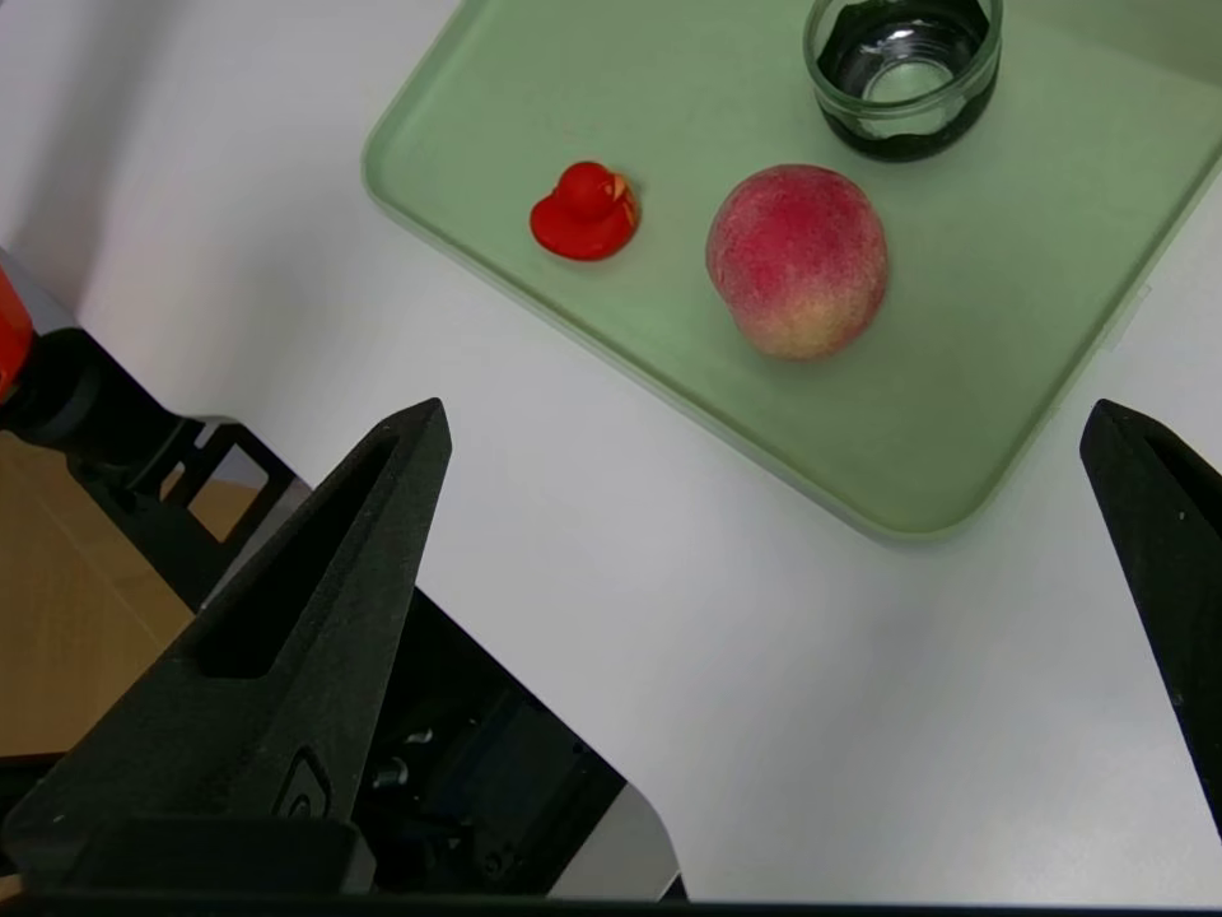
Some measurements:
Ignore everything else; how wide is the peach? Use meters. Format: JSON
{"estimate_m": 0.065}

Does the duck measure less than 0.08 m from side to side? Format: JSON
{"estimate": true}

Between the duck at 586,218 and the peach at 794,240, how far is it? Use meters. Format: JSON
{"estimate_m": 0.120}

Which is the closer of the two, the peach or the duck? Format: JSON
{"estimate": "peach"}

